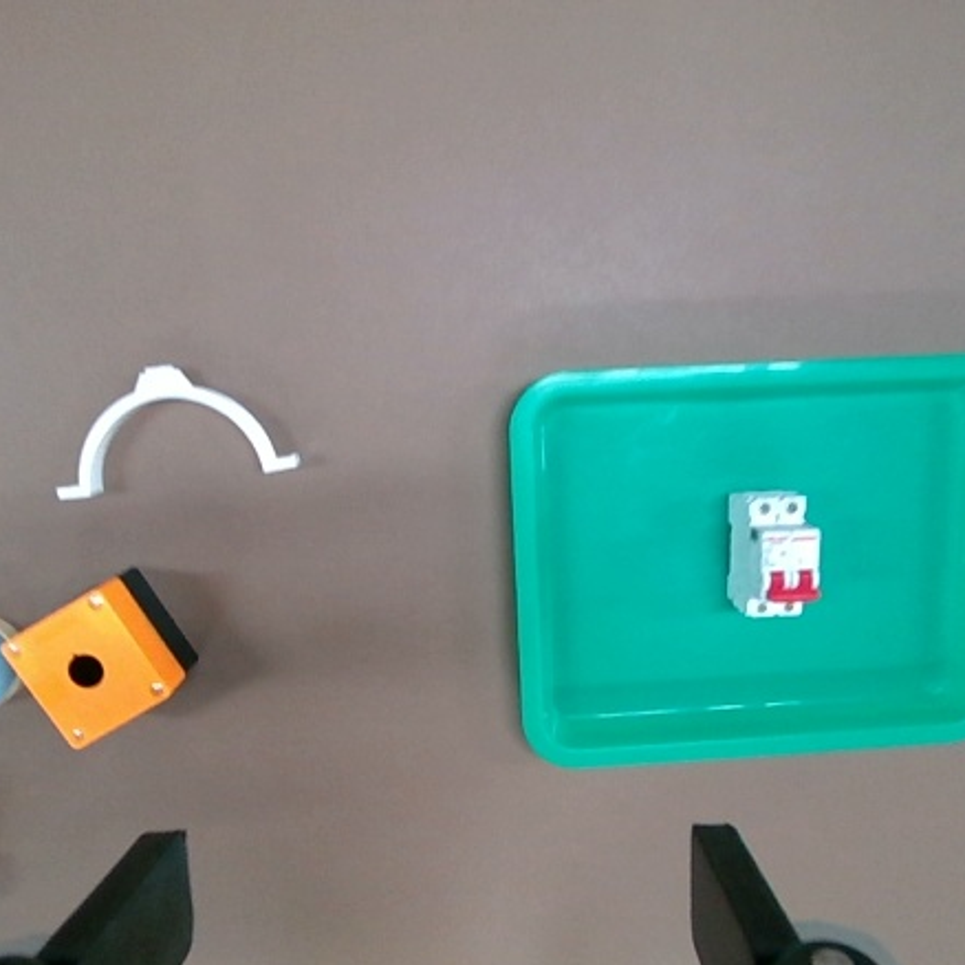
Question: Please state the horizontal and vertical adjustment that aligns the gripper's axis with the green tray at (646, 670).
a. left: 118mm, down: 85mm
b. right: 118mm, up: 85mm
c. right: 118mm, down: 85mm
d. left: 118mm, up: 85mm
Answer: c

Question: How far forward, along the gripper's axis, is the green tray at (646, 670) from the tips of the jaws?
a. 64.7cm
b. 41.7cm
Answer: b

